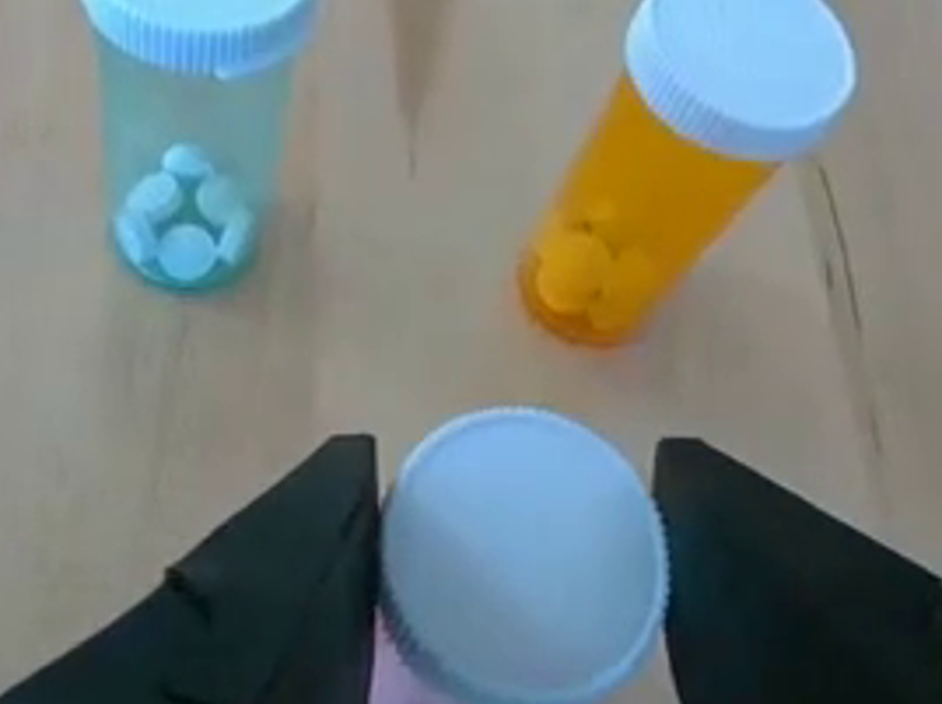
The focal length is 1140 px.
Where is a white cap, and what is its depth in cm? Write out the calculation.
Position in the image: (740, 47)
Edge pixels: (639, 8), (839, 108)
Apparent span = √((839 - 639)² + (108 - 8)²) = 224 px
Actual span ≈ 2.7 cm
Depth = focal length · actual span / apparent span = 1140 · 2.7 / 224 = 13.7 cm
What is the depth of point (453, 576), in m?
0.098
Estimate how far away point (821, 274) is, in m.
0.221
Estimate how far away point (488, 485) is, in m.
0.102
